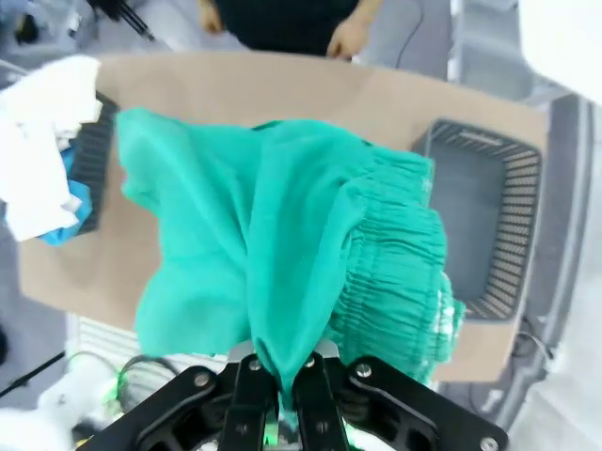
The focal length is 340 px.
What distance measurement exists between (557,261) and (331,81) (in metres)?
1.633

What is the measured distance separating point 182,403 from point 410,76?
65.2 centimetres

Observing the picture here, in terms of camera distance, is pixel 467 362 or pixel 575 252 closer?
pixel 467 362

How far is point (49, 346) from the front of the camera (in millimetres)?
1652

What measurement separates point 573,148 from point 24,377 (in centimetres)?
271.8

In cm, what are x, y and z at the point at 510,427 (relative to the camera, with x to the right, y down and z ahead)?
(120.7, 110.7, 148.4)

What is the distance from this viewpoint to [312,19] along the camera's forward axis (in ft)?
1.996

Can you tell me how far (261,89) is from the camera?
0.598 meters

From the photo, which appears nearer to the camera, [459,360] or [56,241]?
[56,241]

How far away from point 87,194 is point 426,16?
166.1 cm

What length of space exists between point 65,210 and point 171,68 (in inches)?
13.63

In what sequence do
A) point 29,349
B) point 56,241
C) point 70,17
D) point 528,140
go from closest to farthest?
point 56,241 → point 528,140 → point 70,17 → point 29,349

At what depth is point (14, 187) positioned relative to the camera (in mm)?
441

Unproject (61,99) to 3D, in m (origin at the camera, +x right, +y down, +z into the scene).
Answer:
(-0.428, -0.245, 0.470)

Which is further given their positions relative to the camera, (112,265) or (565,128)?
(565,128)

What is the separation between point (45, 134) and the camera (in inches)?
16.52

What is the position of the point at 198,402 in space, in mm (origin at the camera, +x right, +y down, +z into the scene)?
(-31, 51, 93)

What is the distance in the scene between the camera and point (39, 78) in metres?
0.454

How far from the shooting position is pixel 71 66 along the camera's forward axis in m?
0.472

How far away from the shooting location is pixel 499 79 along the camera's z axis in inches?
54.34

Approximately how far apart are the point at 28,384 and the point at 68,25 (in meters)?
2.361

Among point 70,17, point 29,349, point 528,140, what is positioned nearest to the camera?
point 528,140

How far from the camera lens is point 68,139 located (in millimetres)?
476
